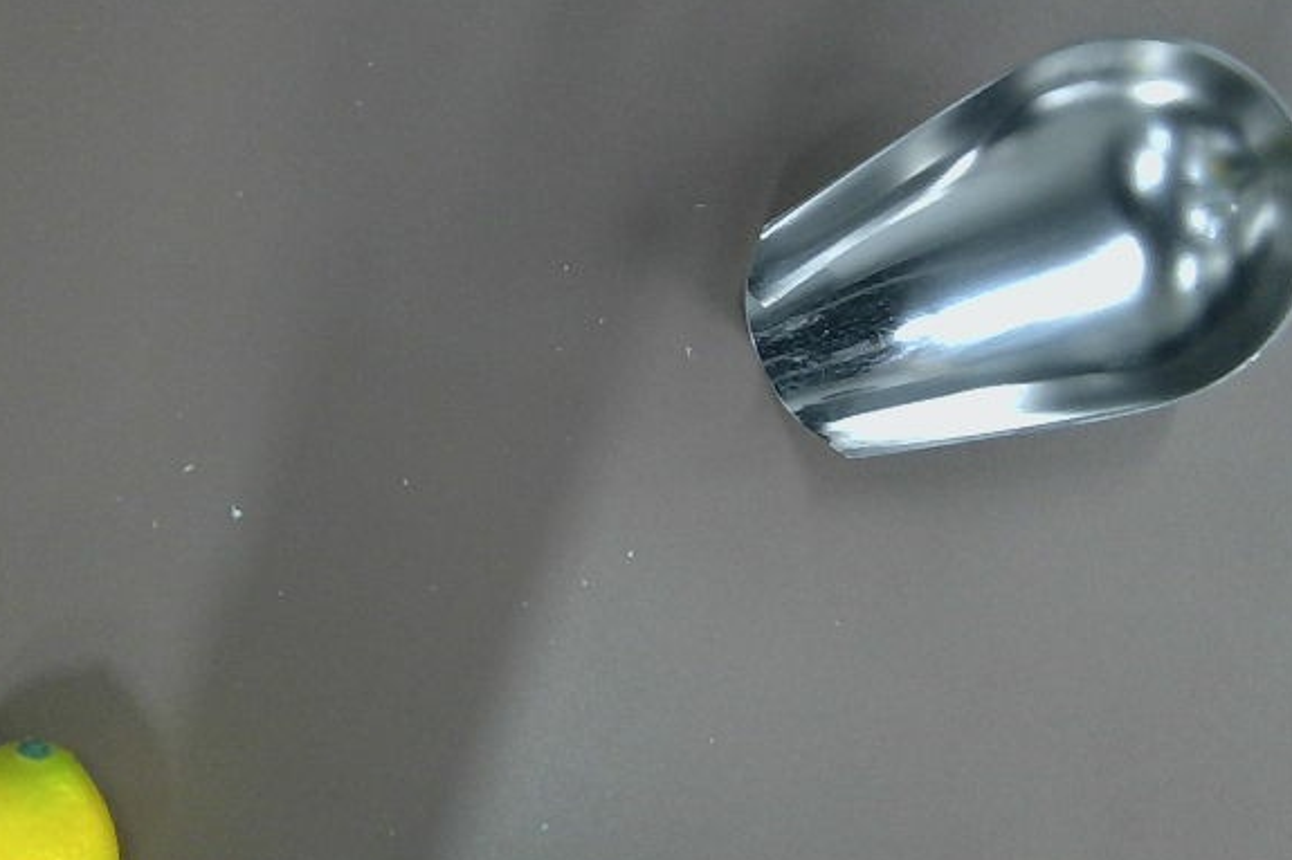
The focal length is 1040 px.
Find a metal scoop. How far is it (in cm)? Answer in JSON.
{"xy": [1079, 245], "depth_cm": 28.0}
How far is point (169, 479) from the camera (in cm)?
30.6
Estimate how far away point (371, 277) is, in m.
0.304
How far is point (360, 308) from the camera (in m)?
0.304
